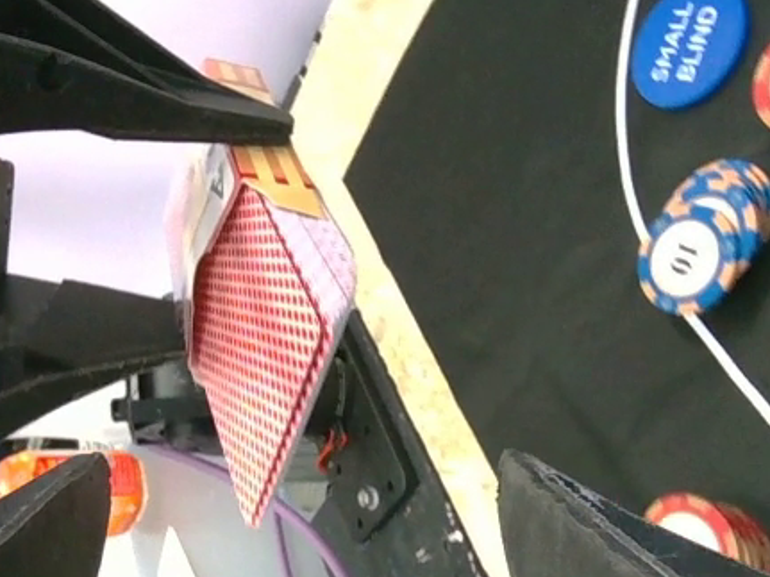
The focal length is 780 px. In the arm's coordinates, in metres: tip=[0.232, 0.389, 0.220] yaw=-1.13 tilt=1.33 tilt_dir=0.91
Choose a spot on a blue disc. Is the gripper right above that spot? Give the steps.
Blue disc: at (694, 29)
Where the gripper would land: (295, 508)
Gap right in the picture ≈ -0.024 m (measured in the arm's xy plane; from this camera angle, the point appears right of the landing spot)
Gap up in the picture ≈ 0.190 m
Picture right, in the arm's axes = (cos(yaw), sin(yaw)) = (cos(-1.13), sin(-1.13)) = (0.427, -0.904)
Picture up, in the arm's axes = (-sin(yaw), cos(yaw)) = (0.904, 0.427)
Move = gap right · picture right + gap up · picture up = -0.024 · (0.427, -0.904) + 0.190 · (0.904, 0.427) = (0.162, 0.103) m
Target = tip + move = (0.232, 0.389) + (0.162, 0.103) = (0.394, 0.492) m
Length of the move = √(0.162² + 0.103²) = 0.192 m
Lined up (within 0.02 m)? 0.192 ≥ 0.02, so no
